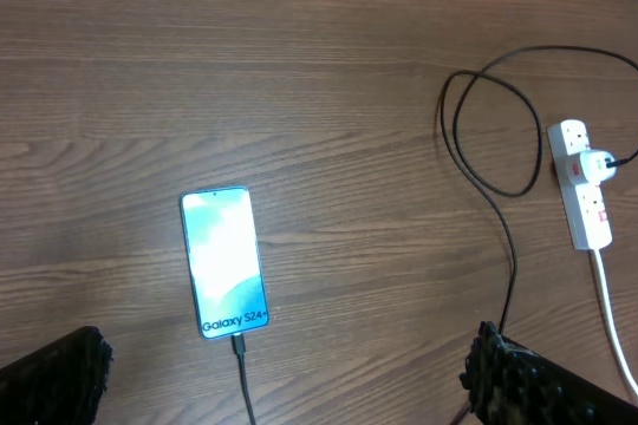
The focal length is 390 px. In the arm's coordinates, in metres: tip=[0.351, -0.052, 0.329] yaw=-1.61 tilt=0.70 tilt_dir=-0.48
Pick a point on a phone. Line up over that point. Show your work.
Phone: pixel (217, 216)
Spot straight below the gripper: (186, 291)
Gap right in the image: about 0.030 m
Gap up in the image: about 0.082 m
Image right, in the arm's axes = (cos(yaw), sin(yaw)) = (cos(-1.61), sin(-1.61)) = (-0.039, -0.999)
Image up, in the arm's axes = (-sin(yaw), cos(yaw)) = (0.999, -0.039)
Move = gap right * image right + gap up * image up = 0.030 * (-0.039, -0.999) + 0.082 * (0.999, -0.039) = (0.081, -0.033) m
Target = tip + move = (0.351, -0.052) + (0.081, -0.033) = (0.432, -0.085) m
Distance to move = sqrt(0.081^2 + (-0.033)^2) = 0.087 m
Already lined up (within 0.02 m)? 0.087 >= 0.02, so no
